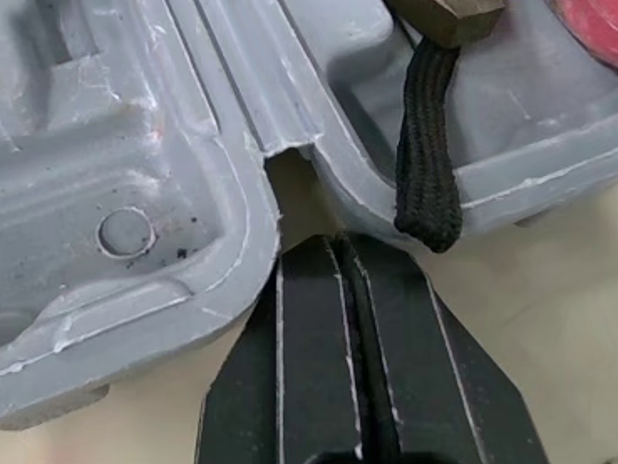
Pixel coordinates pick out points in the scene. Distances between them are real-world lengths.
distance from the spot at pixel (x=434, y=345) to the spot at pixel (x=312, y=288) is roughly 1.8 centimeters
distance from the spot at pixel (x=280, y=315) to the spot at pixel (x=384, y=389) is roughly 1.7 centimeters
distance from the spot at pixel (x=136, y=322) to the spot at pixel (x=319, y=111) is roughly 3.7 centimeters
